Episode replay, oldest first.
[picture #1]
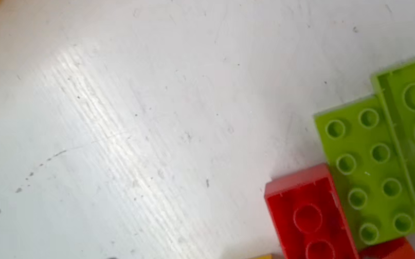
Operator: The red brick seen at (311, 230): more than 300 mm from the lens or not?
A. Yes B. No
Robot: B.
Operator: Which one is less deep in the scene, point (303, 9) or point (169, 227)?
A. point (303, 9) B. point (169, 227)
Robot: A.
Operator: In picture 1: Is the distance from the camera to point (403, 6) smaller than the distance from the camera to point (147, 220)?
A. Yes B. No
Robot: A.
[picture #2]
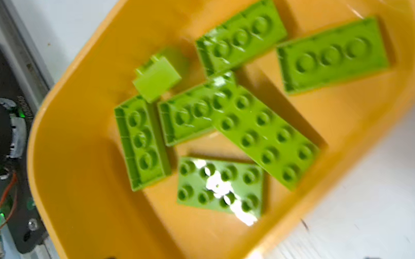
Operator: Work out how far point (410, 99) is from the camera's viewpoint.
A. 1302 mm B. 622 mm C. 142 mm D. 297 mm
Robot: C.
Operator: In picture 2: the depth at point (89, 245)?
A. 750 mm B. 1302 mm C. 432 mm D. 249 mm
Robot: D.
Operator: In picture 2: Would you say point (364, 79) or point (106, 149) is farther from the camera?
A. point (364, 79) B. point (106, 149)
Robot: B.
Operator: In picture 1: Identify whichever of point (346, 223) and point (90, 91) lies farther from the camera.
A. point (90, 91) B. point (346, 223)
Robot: A.
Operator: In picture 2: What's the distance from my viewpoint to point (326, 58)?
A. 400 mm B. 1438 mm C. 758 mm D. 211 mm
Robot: D.
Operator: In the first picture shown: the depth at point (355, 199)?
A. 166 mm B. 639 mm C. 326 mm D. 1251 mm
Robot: A.
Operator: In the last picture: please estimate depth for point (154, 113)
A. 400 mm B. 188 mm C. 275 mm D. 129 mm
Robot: C.
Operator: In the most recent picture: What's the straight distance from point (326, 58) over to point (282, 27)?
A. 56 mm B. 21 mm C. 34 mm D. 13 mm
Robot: C.
